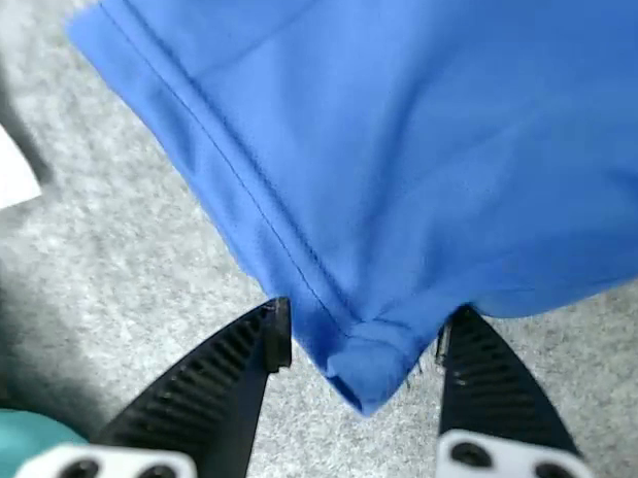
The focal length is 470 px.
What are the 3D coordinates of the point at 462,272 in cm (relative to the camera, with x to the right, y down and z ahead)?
(4.3, 1.0, 14.3)

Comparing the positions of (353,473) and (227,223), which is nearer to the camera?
(227,223)

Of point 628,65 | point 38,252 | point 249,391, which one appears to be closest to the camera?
point 249,391

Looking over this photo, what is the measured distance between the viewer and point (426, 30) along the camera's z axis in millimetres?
132

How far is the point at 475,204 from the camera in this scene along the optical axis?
0.469ft

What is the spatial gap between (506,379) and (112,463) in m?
0.074

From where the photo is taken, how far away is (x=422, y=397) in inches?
6.72

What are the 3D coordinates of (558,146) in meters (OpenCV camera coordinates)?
(0.070, -0.027, 0.139)

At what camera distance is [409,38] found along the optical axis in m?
0.133

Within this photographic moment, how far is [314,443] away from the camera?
177 mm

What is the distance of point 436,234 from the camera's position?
0.477 feet

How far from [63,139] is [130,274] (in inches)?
1.93

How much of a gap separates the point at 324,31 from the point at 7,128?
10.6cm

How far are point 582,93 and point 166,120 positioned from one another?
0.393 ft

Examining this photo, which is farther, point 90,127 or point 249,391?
point 90,127

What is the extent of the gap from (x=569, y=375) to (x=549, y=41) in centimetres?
11.0

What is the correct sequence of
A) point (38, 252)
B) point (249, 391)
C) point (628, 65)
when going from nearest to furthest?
point (249, 391), point (628, 65), point (38, 252)

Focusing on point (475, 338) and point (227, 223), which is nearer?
point (475, 338)

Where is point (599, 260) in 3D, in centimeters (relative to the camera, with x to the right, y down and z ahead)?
(8.3, 0.6, 14.1)

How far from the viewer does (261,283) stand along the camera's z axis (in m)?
0.150

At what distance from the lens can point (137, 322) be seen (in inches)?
6.58

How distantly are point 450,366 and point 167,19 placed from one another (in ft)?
0.387

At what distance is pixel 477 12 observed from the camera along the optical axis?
0.130 meters
